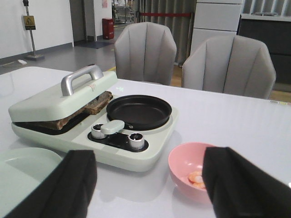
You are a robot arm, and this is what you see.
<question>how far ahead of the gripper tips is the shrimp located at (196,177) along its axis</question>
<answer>24.7 centimeters</answer>
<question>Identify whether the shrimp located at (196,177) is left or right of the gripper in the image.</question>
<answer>right</answer>
